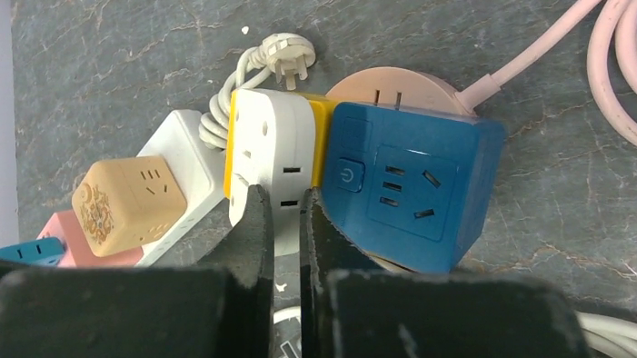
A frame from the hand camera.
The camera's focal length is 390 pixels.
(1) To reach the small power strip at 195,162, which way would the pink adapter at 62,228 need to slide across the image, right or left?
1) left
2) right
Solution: 2)
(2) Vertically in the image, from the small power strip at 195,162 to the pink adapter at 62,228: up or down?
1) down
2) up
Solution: 1)
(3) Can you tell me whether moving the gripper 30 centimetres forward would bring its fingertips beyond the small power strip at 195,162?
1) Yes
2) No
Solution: 1)
